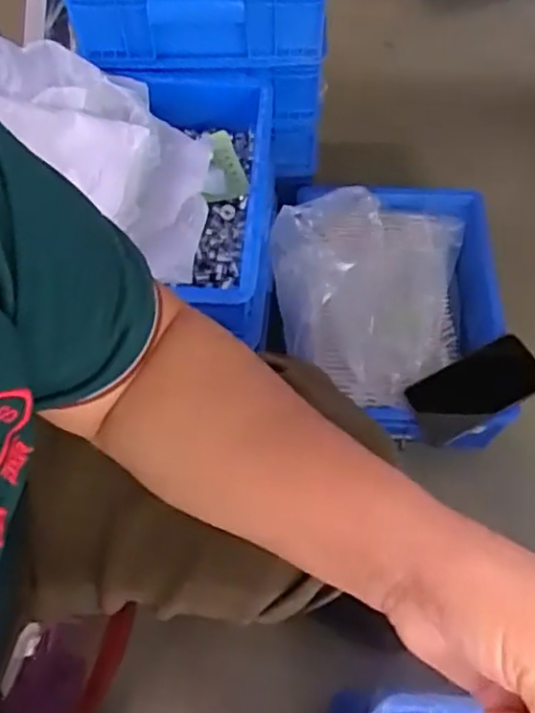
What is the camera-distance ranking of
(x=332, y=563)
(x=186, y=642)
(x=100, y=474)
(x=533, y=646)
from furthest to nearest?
(x=186, y=642) → (x=100, y=474) → (x=332, y=563) → (x=533, y=646)

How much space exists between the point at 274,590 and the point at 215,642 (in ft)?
1.444

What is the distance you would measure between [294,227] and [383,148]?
1.616ft

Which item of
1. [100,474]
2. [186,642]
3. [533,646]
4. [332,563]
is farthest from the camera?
[186,642]

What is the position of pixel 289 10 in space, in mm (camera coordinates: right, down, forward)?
(23, -377, 686)

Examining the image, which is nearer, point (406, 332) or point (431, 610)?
point (431, 610)

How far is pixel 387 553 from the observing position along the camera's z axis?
0.997 ft

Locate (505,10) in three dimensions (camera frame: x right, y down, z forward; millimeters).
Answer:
(450, -652, 1178)

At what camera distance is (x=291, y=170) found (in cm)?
92.6

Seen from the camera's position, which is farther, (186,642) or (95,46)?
(186,642)

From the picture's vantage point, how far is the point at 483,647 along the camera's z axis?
0.280 metres

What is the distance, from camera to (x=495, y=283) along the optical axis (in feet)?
2.987

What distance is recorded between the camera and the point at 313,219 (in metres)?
0.712

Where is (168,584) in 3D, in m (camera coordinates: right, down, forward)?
(-0.062, 0.140, 0.445)

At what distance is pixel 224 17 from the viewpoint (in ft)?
2.257

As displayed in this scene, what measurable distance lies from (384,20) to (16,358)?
3.697 feet

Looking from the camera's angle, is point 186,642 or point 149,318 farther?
point 186,642

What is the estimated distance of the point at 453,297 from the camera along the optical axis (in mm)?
933

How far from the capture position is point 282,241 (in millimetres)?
739

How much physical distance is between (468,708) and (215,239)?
1.601ft

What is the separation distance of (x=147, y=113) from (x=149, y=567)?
0.453 meters

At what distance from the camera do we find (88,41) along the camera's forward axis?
72.5 cm

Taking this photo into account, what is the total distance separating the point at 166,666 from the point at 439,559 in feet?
2.015
